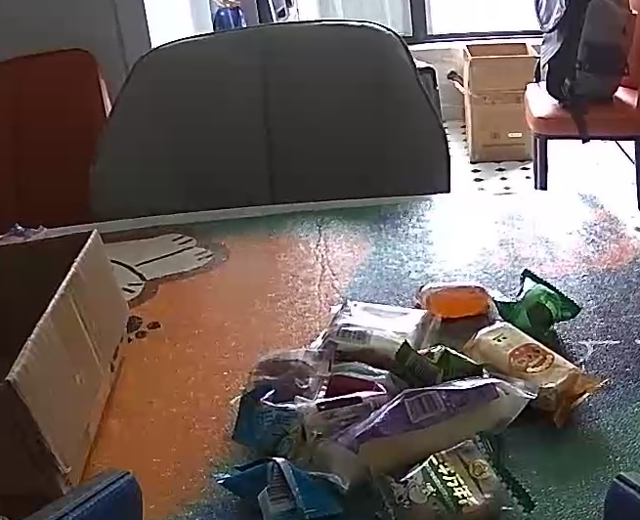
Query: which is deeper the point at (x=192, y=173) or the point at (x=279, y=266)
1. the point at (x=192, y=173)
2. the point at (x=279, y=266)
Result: 1. the point at (x=192, y=173)
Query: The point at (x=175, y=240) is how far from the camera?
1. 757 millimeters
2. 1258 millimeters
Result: 1. 757 millimeters
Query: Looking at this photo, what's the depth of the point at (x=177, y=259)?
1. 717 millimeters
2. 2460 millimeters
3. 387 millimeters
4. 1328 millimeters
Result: 1. 717 millimeters
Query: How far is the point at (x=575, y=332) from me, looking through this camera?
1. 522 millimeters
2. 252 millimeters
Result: 1. 522 millimeters
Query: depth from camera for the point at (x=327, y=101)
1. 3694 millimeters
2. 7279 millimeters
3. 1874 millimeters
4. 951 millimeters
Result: 4. 951 millimeters
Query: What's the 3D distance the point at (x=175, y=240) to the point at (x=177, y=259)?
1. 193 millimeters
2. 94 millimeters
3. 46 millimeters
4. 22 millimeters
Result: 3. 46 millimeters
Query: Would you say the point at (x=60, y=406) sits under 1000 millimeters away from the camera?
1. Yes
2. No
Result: 1. Yes
